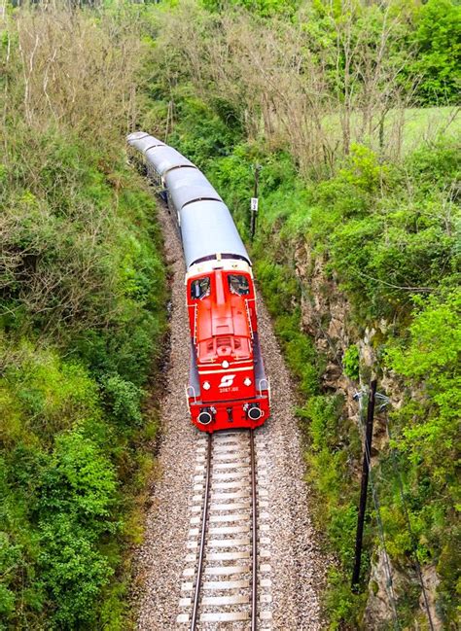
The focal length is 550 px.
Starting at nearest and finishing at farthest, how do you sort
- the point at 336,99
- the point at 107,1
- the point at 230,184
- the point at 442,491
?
the point at 442,491 < the point at 336,99 < the point at 230,184 < the point at 107,1

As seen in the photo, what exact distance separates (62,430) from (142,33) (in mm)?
44631

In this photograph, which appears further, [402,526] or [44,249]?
[44,249]

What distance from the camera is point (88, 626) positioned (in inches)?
473

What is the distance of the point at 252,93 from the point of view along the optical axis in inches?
1224

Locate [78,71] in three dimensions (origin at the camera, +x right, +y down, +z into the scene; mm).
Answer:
(-6531, -10475, 23781)

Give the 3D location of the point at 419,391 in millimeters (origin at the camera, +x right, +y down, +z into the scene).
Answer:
(3888, 1559, 11391)

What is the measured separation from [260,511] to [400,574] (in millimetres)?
4825

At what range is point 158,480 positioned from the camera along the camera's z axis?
52.2ft

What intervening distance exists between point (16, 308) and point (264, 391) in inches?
295

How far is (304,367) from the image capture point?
63.0 ft

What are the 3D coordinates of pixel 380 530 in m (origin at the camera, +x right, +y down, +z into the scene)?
(2.98, 4.26, 10.98)

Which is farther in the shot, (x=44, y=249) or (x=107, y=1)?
(x=107, y=1)

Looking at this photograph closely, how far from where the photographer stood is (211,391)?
629 inches

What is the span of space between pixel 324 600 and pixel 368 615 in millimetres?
1314

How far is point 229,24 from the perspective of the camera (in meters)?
36.7

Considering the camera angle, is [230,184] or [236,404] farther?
[230,184]

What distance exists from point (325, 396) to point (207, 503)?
5.20 meters

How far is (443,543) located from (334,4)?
36098 millimetres

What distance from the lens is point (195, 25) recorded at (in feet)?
135

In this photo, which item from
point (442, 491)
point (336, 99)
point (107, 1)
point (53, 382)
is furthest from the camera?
point (107, 1)

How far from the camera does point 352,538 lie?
12906mm

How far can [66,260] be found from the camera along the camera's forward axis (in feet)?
56.1
